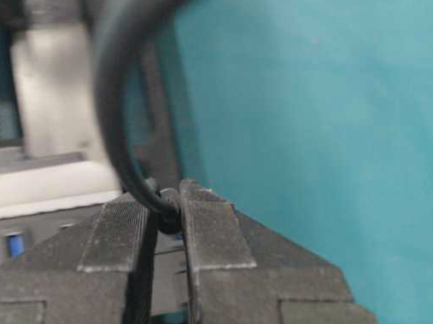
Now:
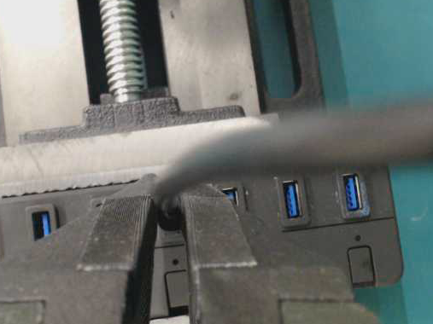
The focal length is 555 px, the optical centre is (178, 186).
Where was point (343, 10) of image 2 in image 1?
[192, 65]
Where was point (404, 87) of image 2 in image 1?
[248, 129]
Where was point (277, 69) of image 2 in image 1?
[136, 118]
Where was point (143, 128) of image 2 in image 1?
out of view
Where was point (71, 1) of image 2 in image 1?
out of view
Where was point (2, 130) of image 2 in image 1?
out of view
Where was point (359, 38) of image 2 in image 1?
[206, 89]
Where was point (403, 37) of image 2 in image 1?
[245, 87]
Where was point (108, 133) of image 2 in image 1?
out of view
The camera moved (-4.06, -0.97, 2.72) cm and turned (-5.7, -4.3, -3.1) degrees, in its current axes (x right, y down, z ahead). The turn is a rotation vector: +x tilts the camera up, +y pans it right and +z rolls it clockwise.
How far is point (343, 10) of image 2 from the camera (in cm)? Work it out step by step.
Same point in image 1: (192, 65)
Lens distortion: small
Without the rotation = (192, 65) rotated by (5.7, 4.3, 3.1) degrees = (243, 7)
Disparity in x = 243 - 343 = -100 px
Pixels from centre = 243 - 178 = 65 px
Depth = (focal length * move right - pixels from centre * move ahead) / disparity = (555 * (-4.06) - 65 * 2.72) / (-100) = (-2253.3 - 176.8) / (-100) = -2430.1 / (-100) = 24.3 cm
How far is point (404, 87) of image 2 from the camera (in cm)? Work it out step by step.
Same point in image 1: (248, 129)
Lens distortion: small
Without the rotation = (248, 129) rotated by (5.7, 4.3, 3.1) degrees = (297, 76)
Disparity in x = 297 - 404 = -107 px
Pixels from centre = 297 - 178 = 119 px
Depth = (focal length * move right - pixels from centre * move ahead) / disparity = (555 * (-4.06) - 119 * 2.72) / (-107) = (-2253.3 - 323.68) / (-107) = -2576.98 / (-107) = 24.1 cm
